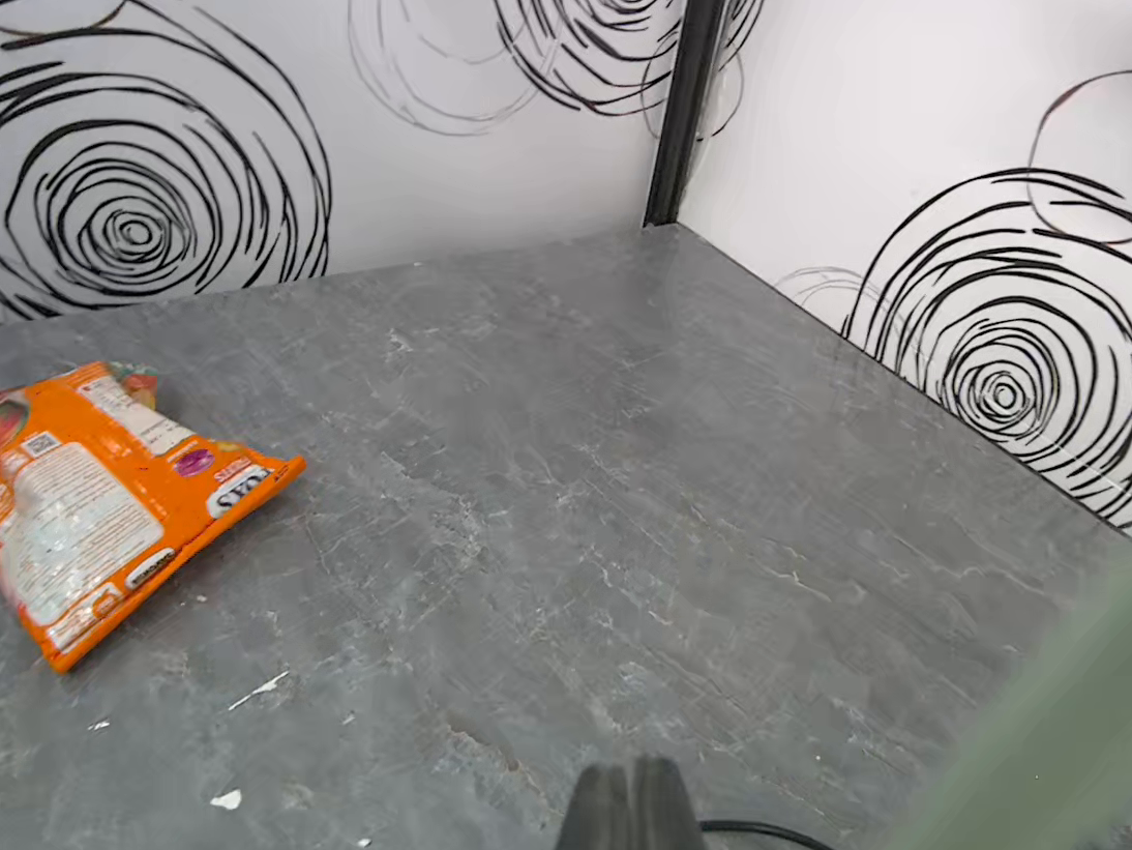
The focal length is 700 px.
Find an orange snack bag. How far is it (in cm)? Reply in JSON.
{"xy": [90, 495], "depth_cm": 32.2}
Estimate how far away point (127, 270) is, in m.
0.550
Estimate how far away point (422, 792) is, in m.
0.290
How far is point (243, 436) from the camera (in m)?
0.424
